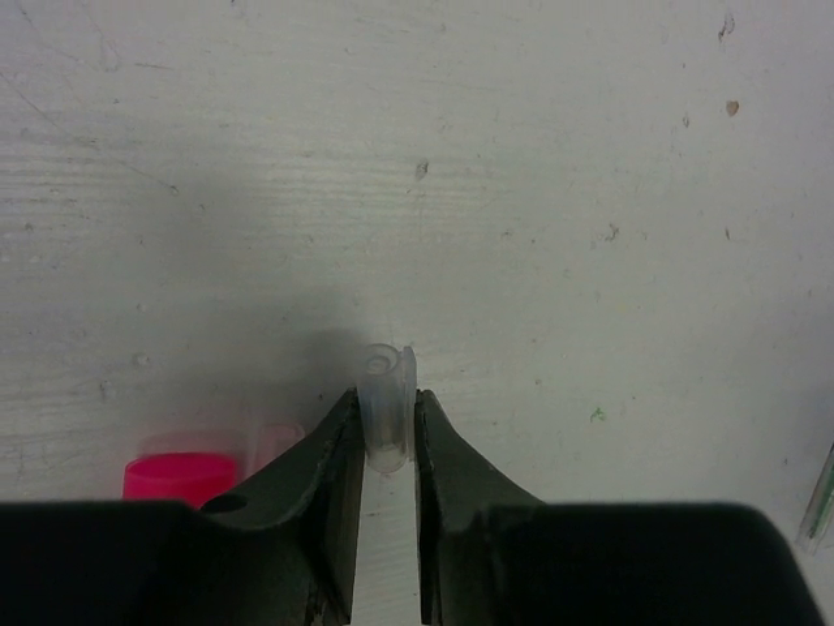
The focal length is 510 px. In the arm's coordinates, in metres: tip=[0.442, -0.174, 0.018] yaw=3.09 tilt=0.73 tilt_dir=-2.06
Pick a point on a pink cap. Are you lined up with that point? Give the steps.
Pink cap: at (192, 476)
Spot straight below the gripper: (397, 400)
Offset right in the image ≈ -0.056 m
Offset up in the image ≈ -0.012 m
Image right, in the arm's axes = (cos(yaw), sin(yaw)) = (cos(3.09), sin(3.09)) = (-0.999, 0.052)
Image up, in the arm's axes = (-sin(yaw), cos(yaw)) = (-0.052, -0.999)
Move = offset right · image right + offset up · image up = -0.056 · (-0.999, 0.052) + (-0.012) · (-0.052, -0.999) = (0.057, 0.009) m
Goal = tip + move = (0.442, -0.174) + (0.057, 0.009) = (0.499, -0.165) m
Length of the move = √(0.057² + 0.009²) = 0.058 m
Lined up (within 0.02 m)? 0.058 ≥ 0.02, so no
